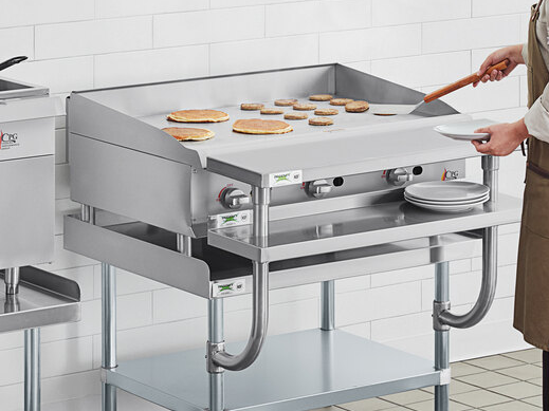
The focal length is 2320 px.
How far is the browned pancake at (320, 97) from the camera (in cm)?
893.9
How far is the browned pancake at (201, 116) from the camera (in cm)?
817.0
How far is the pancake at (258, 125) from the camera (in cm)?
795.1
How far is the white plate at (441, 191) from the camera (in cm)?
796.4
